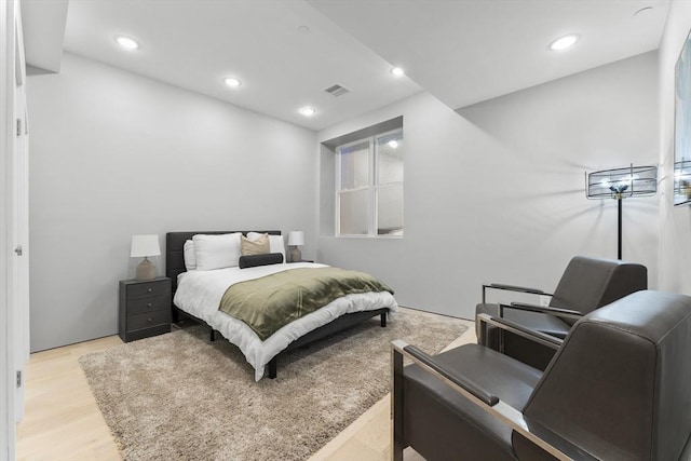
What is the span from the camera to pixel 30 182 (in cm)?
272

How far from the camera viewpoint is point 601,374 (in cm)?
72

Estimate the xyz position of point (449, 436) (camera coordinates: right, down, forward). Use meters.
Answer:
(0.39, 0.78, 1.10)

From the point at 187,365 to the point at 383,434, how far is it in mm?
1690

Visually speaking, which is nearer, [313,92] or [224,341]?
[224,341]

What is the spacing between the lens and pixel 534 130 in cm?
301

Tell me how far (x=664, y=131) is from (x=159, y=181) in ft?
15.6

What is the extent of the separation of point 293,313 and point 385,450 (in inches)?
44.5

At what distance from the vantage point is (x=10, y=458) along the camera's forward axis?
1.14m

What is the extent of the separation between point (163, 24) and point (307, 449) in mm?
3433

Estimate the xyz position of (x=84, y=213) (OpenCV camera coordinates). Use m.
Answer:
(-2.69, -0.18, 3.00)

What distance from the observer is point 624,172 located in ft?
7.52

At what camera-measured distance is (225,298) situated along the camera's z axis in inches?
102

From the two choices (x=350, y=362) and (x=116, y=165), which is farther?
(x=116, y=165)

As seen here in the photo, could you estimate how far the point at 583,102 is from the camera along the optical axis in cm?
274

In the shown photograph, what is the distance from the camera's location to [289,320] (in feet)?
7.45

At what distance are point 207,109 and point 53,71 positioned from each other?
1473mm

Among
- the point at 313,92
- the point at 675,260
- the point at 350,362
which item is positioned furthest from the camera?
the point at 313,92

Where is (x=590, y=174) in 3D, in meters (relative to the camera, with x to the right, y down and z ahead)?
(2.11, -0.48, 2.51)

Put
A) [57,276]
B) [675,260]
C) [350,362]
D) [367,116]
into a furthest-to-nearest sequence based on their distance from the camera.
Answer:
1. [367,116]
2. [57,276]
3. [350,362]
4. [675,260]

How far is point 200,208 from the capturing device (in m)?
3.85

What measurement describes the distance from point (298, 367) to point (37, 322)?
8.46ft

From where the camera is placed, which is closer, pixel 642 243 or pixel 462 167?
pixel 642 243
